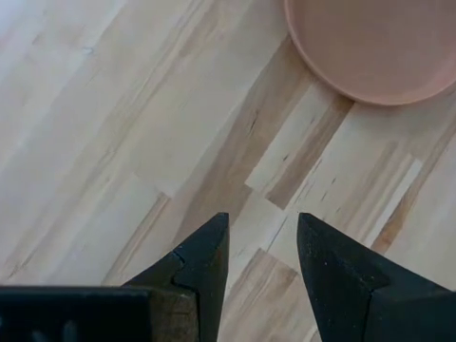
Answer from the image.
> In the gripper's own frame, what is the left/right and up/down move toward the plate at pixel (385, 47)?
right 12.8 cm, then up 6.9 cm
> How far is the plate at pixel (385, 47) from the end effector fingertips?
26.2 cm
